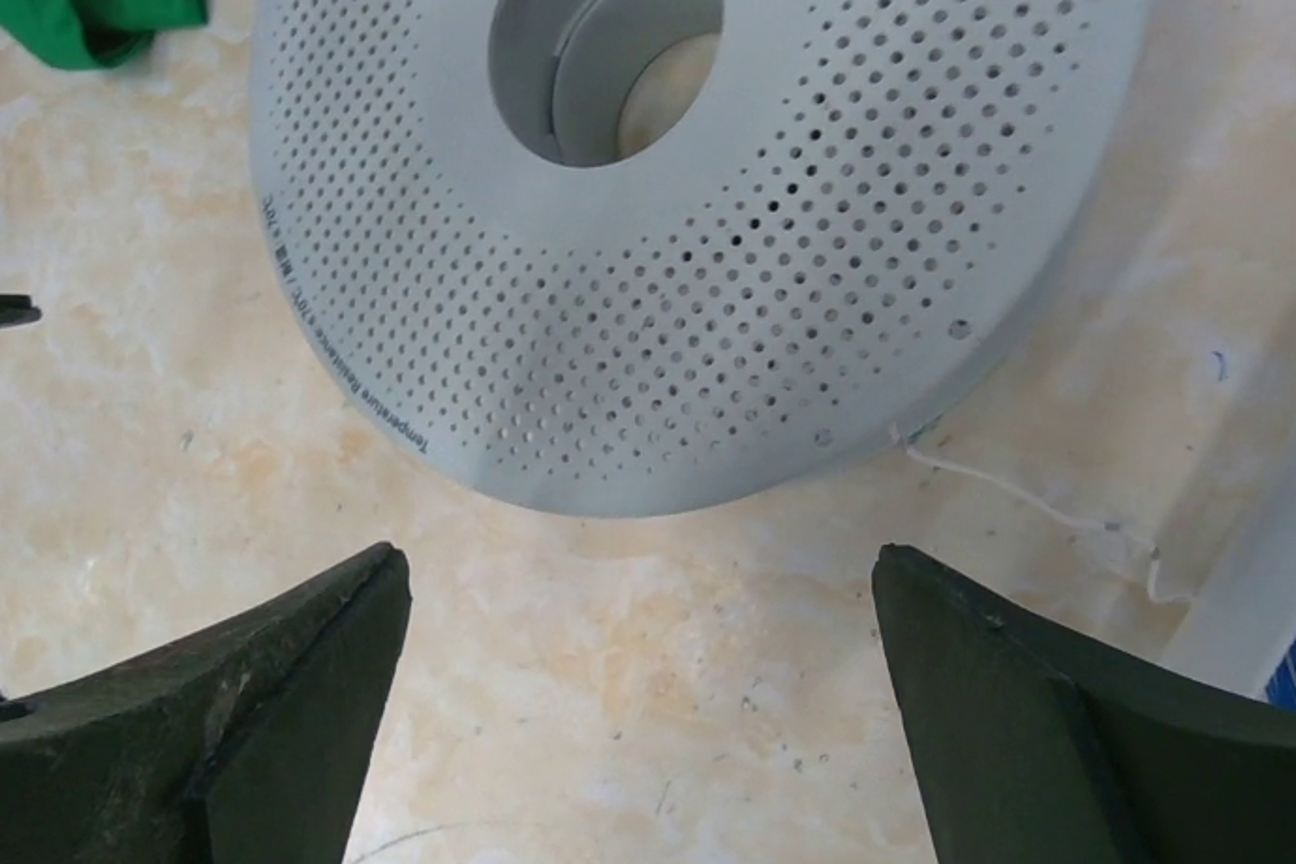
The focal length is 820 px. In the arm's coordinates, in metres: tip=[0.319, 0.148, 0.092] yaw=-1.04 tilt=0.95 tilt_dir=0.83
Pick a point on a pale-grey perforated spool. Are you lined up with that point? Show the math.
Pale-grey perforated spool: pixel (663, 327)
Spot straight below the gripper: (761, 529)
Offset right in the image: about -0.001 m
Offset up in the image: about 0.044 m
Image right, in the arm's axes = (cos(yaw), sin(yaw)) = (cos(-1.04), sin(-1.04)) = (0.506, -0.862)
Image up, in the arm's axes = (-sin(yaw), cos(yaw)) = (0.862, 0.506)
Move = offset right * image right + offset up * image up = -0.001 * (0.506, -0.862) + 0.044 * (0.862, 0.506) = (0.037, 0.023) m
Goal = tip + move = (0.319, 0.148) + (0.037, 0.023) = (0.356, 0.171) m
Distance to move = sqrt(0.037^2 + 0.023^2) = 0.044 m
Lined up (within 0.02 m)? 0.044 >= 0.02, so no
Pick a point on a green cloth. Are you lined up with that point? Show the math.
Green cloth: pixel (61, 32)
Spot straight below the gripper: (761, 529)
Offset right in the image: about -0.261 m
Offset up in the image: about 0.178 m
Image right, in the arm's axes = (cos(yaw), sin(yaw)) = (cos(-1.04), sin(-1.04)) = (0.506, -0.862)
Image up, in the arm's axes = (-sin(yaw), cos(yaw)) = (0.862, 0.506)
Move = offset right * image right + offset up * image up = -0.261 * (0.506, -0.862) + 0.178 * (0.862, 0.506) = (0.021, 0.315) m
Goal = tip + move = (0.319, 0.148) + (0.021, 0.315) = (0.340, 0.463) m
Distance to move = sqrt(0.021^2 + 0.315^2) = 0.316 m
Lined up (within 0.02 m)? 0.316 >= 0.02, so no
